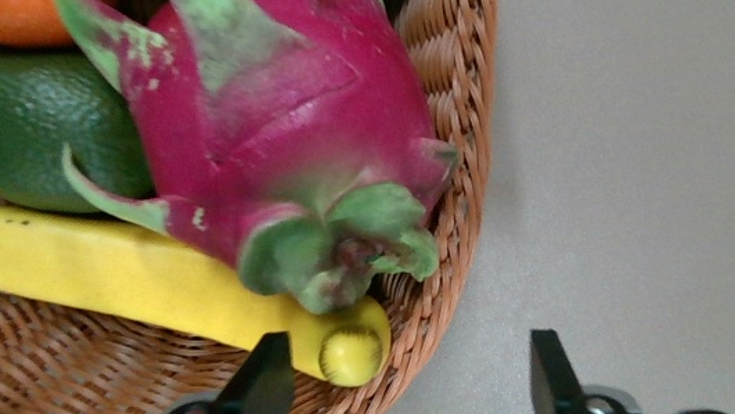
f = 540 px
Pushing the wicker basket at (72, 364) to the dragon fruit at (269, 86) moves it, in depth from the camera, closer
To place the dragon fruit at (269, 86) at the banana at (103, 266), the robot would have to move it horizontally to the left in the image.
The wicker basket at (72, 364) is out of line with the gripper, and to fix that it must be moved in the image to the right.
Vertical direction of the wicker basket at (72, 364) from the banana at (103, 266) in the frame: down
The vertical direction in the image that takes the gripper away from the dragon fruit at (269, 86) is down.
